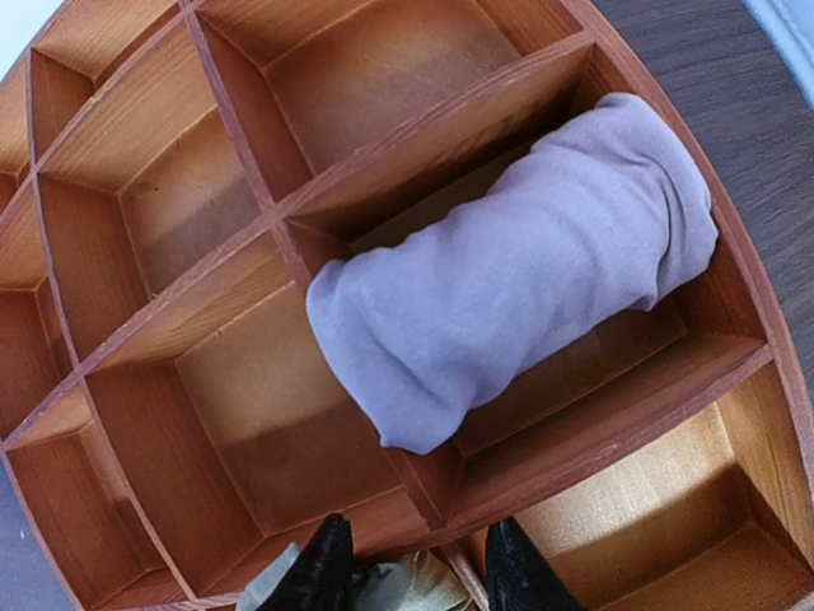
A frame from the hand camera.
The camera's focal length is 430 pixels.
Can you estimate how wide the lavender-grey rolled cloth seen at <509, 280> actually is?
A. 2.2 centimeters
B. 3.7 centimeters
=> B
